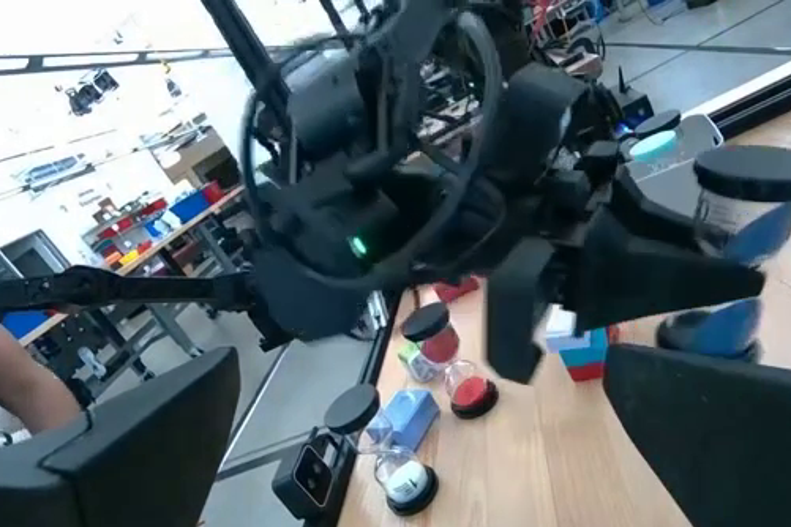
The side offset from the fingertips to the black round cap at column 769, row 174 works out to 15 cm right.
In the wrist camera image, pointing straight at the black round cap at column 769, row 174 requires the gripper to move up.
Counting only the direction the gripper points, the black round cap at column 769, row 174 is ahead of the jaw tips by 12 cm.
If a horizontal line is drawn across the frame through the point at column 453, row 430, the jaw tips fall above it.
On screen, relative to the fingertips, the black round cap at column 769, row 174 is higher.
